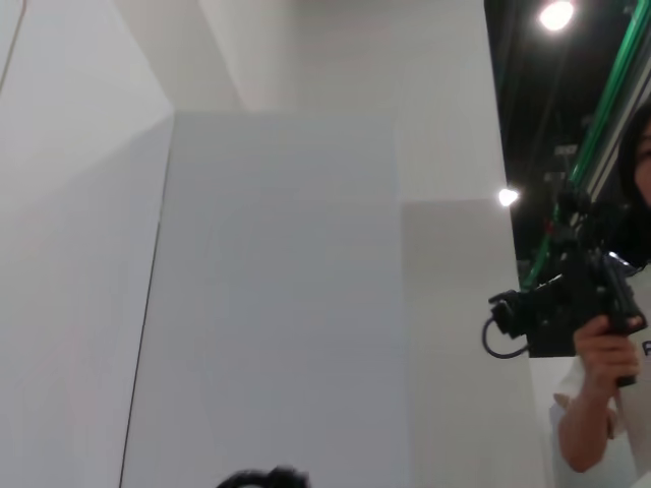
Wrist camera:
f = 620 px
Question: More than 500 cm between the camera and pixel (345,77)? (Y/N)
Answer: N

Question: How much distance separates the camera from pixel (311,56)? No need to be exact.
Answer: About 242 cm from the camera.

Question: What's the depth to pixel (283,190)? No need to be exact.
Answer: 104 cm.

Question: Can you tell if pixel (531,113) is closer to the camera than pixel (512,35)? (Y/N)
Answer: N

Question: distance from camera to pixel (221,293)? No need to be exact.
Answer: Its depth is about 96 cm.

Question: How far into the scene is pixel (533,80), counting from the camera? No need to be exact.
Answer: That's 417 cm.

